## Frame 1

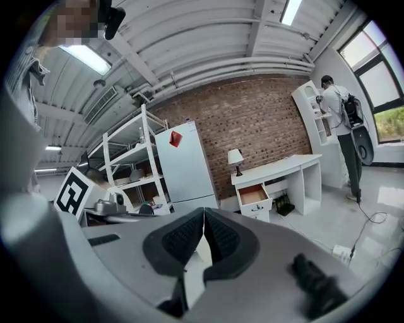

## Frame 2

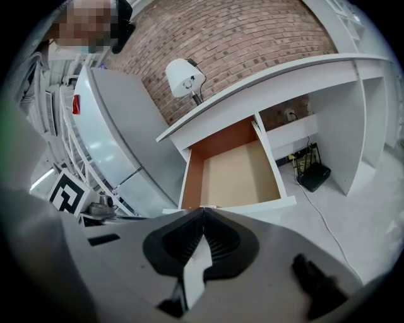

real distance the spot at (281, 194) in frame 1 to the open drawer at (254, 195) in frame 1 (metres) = 0.88
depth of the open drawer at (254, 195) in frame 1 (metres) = 1.01
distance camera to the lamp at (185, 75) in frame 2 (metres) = 0.38
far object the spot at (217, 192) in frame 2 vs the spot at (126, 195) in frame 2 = spot at (126, 195) in frame 2
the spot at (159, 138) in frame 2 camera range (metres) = 0.32
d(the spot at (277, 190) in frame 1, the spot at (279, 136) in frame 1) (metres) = 0.98
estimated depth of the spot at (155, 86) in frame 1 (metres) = 1.33
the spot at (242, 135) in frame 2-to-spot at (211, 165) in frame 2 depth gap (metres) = 0.08
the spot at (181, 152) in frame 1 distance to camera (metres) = 1.04
